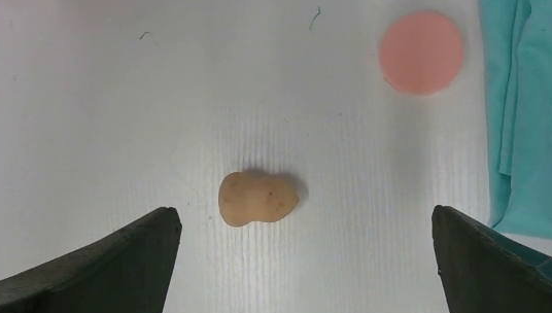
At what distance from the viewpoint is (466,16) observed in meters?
0.295

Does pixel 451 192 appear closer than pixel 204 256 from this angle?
Yes

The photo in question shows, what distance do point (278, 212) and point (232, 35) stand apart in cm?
13.7

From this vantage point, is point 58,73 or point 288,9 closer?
point 288,9

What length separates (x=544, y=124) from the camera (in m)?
0.269

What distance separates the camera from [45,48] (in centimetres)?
37.9

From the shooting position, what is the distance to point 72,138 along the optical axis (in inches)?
14.86

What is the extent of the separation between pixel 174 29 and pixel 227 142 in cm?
9.6

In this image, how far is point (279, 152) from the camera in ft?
1.094

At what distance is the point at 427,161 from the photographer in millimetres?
306

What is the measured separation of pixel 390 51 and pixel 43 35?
28.1 cm

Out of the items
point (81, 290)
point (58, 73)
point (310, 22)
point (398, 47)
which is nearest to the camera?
point (81, 290)

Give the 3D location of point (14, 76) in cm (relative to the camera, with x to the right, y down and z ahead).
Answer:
(-21.8, -6.7, 38.8)

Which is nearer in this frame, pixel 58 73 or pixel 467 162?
pixel 467 162

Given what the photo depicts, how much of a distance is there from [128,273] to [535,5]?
272 mm

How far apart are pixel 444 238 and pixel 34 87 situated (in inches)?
14.36

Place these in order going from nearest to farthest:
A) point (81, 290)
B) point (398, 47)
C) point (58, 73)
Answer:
point (81, 290) → point (398, 47) → point (58, 73)

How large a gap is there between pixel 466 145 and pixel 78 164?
304mm

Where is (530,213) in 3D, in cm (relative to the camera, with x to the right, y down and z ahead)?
(16.0, 3.6, 26.7)

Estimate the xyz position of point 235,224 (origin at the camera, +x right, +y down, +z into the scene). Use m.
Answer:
(-0.028, 0.048, 0.315)

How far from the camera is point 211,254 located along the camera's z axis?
0.351 meters

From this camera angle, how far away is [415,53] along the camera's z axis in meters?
0.292

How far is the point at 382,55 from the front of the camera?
0.300 metres
